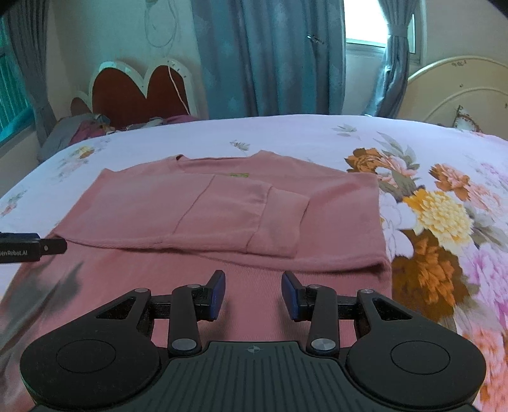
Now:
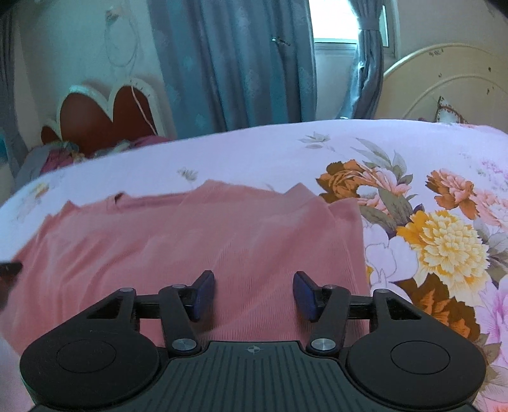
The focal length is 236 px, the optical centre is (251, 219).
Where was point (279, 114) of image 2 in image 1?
[308, 106]
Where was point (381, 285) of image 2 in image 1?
[389, 230]
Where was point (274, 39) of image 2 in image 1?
[309, 36]
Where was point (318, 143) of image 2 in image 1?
[347, 132]
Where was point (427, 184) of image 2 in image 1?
[430, 172]
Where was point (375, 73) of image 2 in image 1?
[400, 77]
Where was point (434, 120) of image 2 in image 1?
[451, 126]
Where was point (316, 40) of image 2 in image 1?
[348, 40]
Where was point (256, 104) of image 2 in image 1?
[287, 94]
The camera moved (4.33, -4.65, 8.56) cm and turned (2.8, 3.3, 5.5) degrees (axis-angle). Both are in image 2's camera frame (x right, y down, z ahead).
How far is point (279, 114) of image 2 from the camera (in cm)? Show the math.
Match in image 1: (308, 106)
Lens distortion: too large to triangulate
Estimated depth ≈ 116.9 cm
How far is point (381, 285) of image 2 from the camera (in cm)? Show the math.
Match in image 1: (389, 230)
Lens distortion: too large to triangulate
Estimated depth ≈ 17.5 cm
